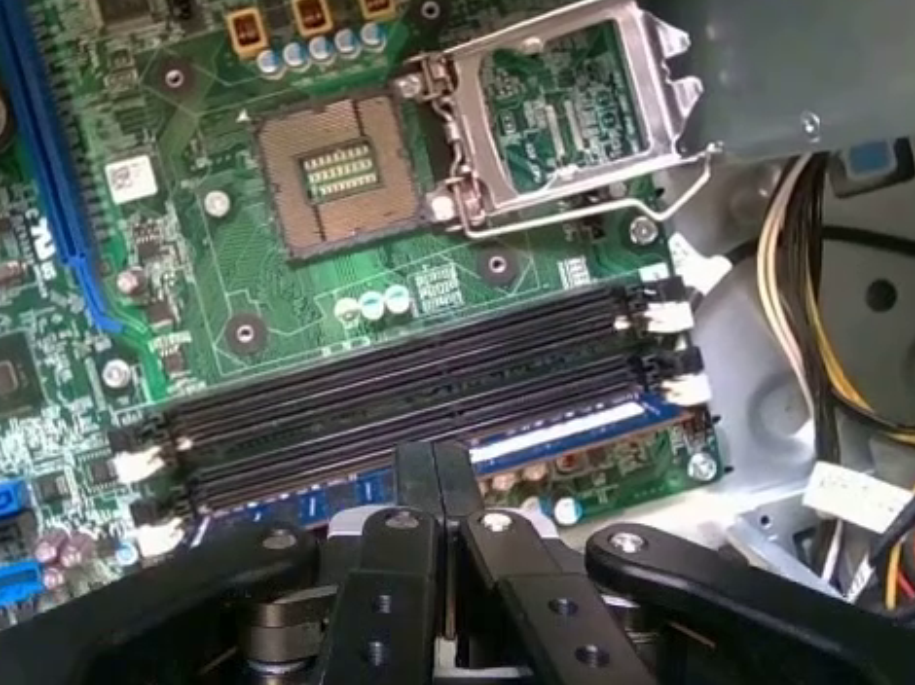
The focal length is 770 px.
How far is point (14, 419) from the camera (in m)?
0.220
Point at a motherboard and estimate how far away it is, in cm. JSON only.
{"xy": [152, 253], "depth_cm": 21.9}
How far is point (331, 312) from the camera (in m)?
0.221
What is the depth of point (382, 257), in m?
0.220
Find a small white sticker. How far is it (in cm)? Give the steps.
Pixel: (845, 493)
Endpoints: (848, 521), (864, 475)
Size in pixels = sqrt((864 - 848)^2 + (521 - 475)^2) = 49 px
Physical size ≈ 1.3 cm
Distance from the camera = focal length * physical size / size in pixels = 770 * 1.3 / 49 = 20.4 cm
